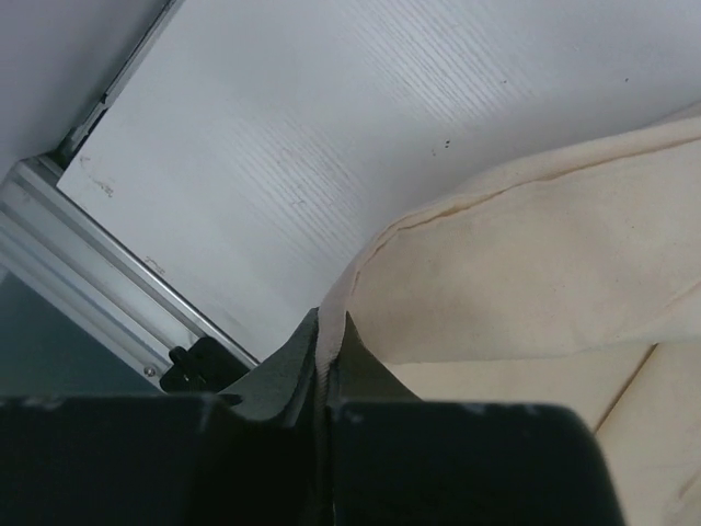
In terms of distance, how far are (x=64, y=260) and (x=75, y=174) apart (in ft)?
0.23

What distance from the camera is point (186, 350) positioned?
360 mm

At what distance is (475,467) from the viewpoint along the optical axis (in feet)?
0.10

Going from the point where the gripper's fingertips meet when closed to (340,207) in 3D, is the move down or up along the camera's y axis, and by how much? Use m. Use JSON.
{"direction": "up", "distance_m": 0.060}

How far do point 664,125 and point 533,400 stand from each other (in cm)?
21.9

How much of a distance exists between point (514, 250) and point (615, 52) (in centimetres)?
13.6

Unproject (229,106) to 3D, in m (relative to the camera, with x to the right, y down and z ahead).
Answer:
(-0.080, -0.108, 0.289)

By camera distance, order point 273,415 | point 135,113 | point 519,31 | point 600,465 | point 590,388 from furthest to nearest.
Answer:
point 590,388
point 135,113
point 519,31
point 273,415
point 600,465

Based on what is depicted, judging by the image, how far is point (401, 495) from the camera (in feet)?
0.09

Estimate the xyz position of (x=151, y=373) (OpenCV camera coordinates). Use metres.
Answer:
(-0.171, 0.091, 0.372)

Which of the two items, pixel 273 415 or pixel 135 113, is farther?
pixel 135 113

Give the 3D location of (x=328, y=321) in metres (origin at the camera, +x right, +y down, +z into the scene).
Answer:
(-0.006, 0.016, 0.129)

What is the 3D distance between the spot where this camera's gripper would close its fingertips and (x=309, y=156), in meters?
0.17

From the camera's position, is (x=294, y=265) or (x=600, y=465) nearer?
(x=600, y=465)

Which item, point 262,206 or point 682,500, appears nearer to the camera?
point 262,206

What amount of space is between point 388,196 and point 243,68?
127mm

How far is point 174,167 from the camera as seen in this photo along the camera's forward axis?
0.31 meters

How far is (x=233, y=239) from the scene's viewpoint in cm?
32.3

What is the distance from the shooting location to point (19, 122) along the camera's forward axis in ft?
0.94

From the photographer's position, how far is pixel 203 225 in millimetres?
321

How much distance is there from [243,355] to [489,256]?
8.48 inches

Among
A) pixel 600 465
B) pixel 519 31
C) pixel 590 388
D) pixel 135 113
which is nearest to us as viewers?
pixel 600 465

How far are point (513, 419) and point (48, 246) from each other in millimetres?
393

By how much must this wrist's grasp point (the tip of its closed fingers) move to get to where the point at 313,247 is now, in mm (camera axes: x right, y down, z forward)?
(-20, -33, 170)

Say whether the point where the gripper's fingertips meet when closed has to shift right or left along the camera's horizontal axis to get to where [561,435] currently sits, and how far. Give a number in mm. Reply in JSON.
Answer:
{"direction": "right", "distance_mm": 21}

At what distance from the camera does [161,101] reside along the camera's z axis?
292 mm

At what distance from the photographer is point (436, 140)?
28.6cm
